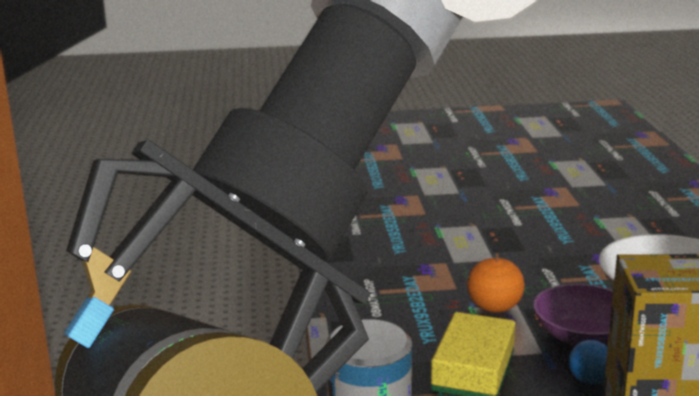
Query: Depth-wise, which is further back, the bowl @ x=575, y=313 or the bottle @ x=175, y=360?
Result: bowl
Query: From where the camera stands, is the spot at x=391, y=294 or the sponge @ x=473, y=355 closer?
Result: sponge @ x=473, y=355
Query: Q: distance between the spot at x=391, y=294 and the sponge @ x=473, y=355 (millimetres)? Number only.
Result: 207
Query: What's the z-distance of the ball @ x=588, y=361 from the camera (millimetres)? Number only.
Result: 954
